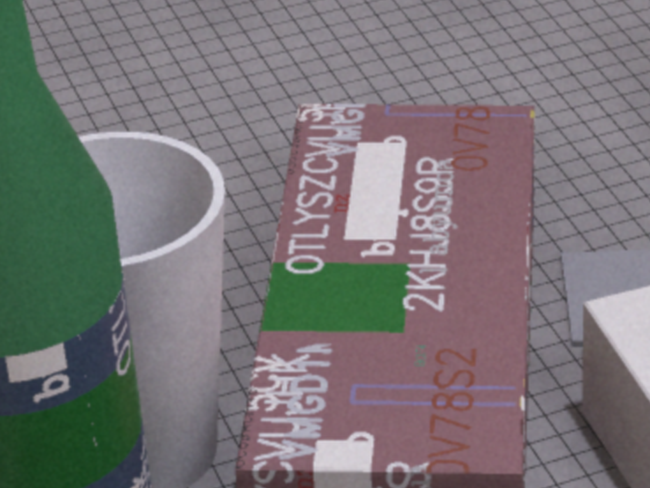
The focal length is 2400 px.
1. Pixel (166, 457) is how far from the camera?
A: 28.4 inches
B: 61.6 inches
A: 28.4 inches
2. what depth is the bottle at (9, 305) at
A: 23.5 inches
B: 46.2 inches
C: 32.9 inches
A: 23.5 inches
3. depth check: the box at (395, 342) vs pixel (87, 268), which is farther
A: pixel (87, 268)
B: the box at (395, 342)
B: the box at (395, 342)
4. distance the bottle at (9, 305) and pixel (88, 249)
A: 1.0 inches
B: 0.3 inches
C: 0.1 inches
D: 0.5 inches
A: 1.0 inches
